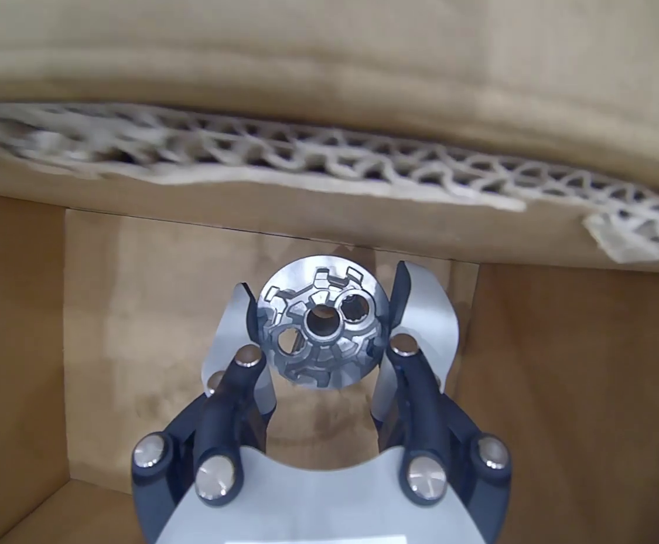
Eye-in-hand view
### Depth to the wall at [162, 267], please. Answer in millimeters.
Approx. 190 millimeters

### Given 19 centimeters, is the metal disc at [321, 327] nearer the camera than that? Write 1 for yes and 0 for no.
1

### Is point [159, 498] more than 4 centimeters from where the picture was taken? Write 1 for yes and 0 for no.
1

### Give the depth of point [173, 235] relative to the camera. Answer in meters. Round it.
Approx. 0.19 meters

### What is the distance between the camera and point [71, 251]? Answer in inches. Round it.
Approx. 8 inches

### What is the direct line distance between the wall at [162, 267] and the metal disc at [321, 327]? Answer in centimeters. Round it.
Approx. 13 centimeters

